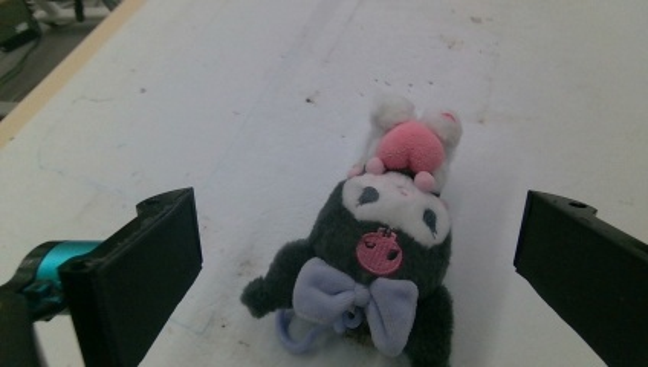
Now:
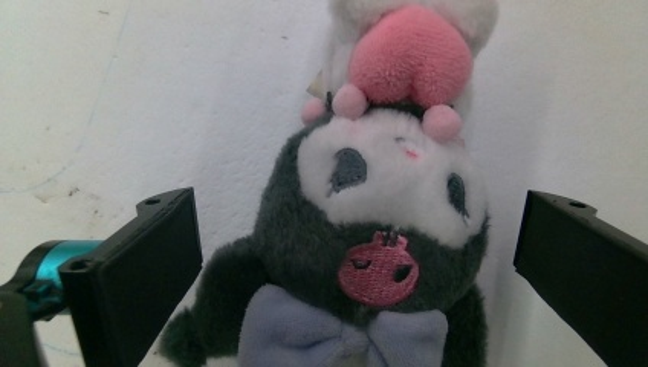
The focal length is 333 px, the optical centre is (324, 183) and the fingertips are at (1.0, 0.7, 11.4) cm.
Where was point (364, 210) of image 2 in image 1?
[374, 215]
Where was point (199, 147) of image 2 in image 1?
[278, 195]
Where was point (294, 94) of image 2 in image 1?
[344, 169]
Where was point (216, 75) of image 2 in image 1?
[297, 154]
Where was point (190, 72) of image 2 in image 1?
[281, 150]
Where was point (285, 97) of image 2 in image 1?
[338, 171]
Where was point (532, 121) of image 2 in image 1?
[502, 201]
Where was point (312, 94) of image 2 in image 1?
[355, 167]
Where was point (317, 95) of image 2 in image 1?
[358, 167]
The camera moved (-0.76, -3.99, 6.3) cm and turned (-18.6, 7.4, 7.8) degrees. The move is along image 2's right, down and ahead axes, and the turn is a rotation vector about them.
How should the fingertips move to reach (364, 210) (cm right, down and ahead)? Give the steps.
In image 1: (374, 215)
Lens distortion: small
With the camera's turn undone = (374, 215) rotated by (18.6, -7.4, -7.8) degrees = (327, 102)
Parallax in y = 102 - 210 = -108 px
Pixels from centre = 102 - 183 = -81 px
Depth = (focal length * move down - pixels from centre * move ahead) / parallax = (333 * (-3.99) - (-81) * 6.3) / (-108) = (-1328.67 - (-510.3)) / (-108) = -818.37 / (-108) = 7.6 cm
Right of the camera = (x - centre x) * depth / focal length = (364 - 324) * 7.6 / 333 = 0.9 cm
Down from the camera = (y - centre y) * depth / focal length = (210 - 183) * 7.6 / 333 = 0.6 cm
Offset = (right, down, depth) - fingertips = (0.9, 0.6, 7.6) - (1.0, 0.7, 11.4) = (-0.1, -0.1, -3.8) cm
If I closed now, would that point be between the fingertips? maybe
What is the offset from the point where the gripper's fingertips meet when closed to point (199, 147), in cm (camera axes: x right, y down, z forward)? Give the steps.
In image 1: (278, 195)
Lens distortion: small
With the camera's turn undone = (278, 195) rotated by (18.6, -7.4, -7.8) degrees = (225, 93)
Parallax in y = 93 - 147 = -54 px
Pixels from centre = 93 - 183 = -90 px
Depth = (focal length * move down - pixels from centre * move ahead) / parallax = (333 * (-3.99) - (-90) * 6.3) / (-54) = (-1328.67 - (-567)) / (-54) = -761.67 / (-54) = 14.1 cm
Right of the camera = (x - centre x) * depth / focal length = (199 - 324) * 14.1 / 333 = -5.3 cm
Down from the camera = (y - centre y) * depth / focal length = (147 - 183) * 14.1 / 333 = -1.5 cm
Offset = (right, down, depth) - fingertips = (-5.3, -1.5, 14.1) - (1.0, 0.7, 11.4) = (-6.3, -2.2, 2.7) cm
If I closed now, would that point be between the fingertips? no
